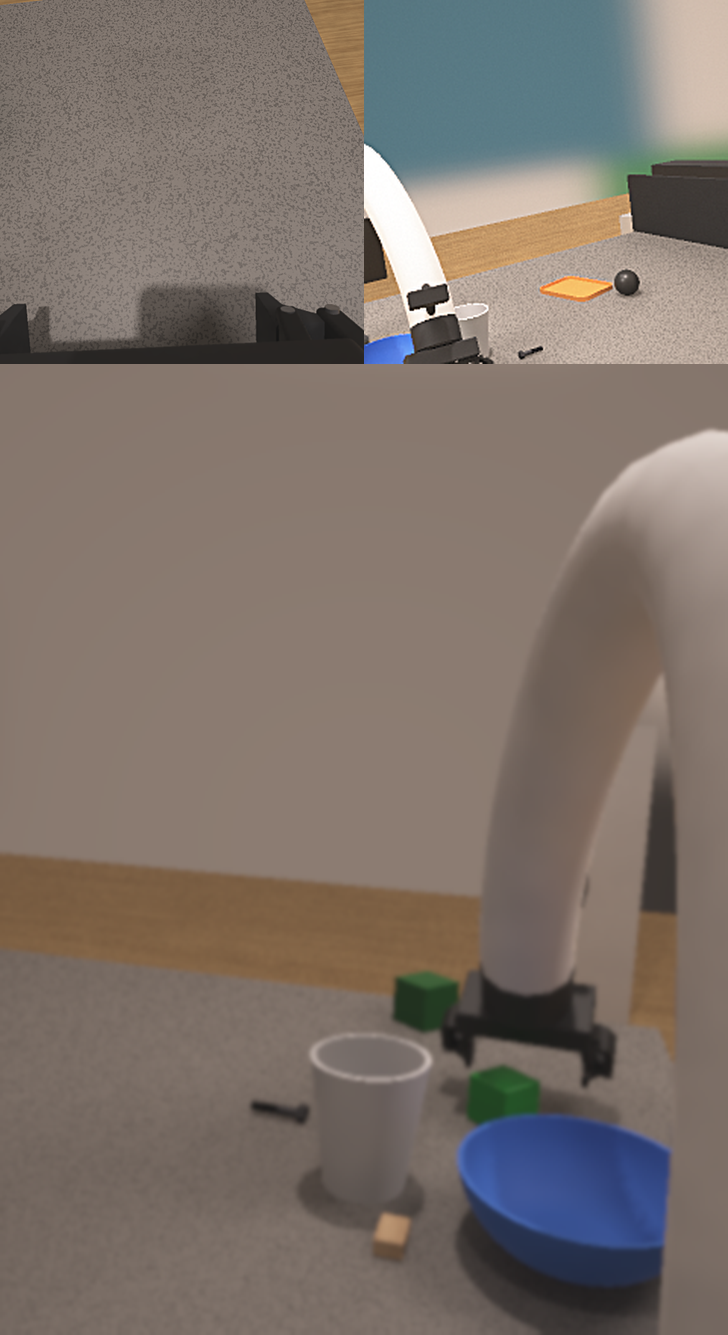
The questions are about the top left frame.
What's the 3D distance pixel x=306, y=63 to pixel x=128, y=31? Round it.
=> 12 cm
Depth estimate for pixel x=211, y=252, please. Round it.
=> 17 cm
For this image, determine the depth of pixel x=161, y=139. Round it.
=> 19 cm
